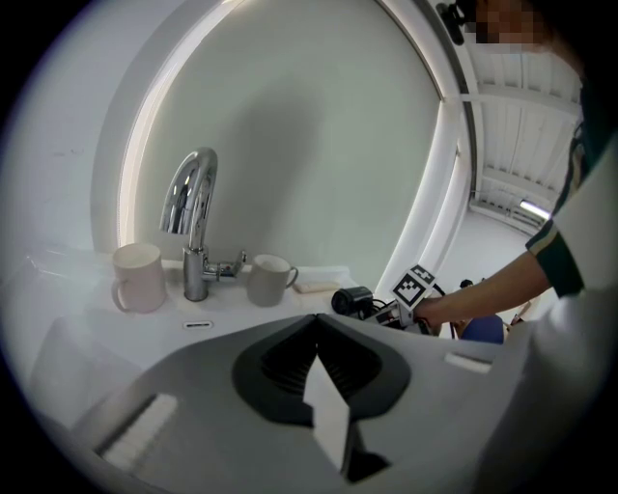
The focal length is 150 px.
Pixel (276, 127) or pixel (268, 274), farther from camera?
pixel (276, 127)
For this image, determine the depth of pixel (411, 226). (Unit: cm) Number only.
109.3
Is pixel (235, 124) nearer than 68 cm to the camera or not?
yes
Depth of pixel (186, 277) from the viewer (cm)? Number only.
20.8
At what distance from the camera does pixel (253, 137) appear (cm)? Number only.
36.9
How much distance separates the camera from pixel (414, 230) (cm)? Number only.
107.1
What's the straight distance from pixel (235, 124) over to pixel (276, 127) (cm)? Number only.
13.2
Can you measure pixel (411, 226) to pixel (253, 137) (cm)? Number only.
128.1
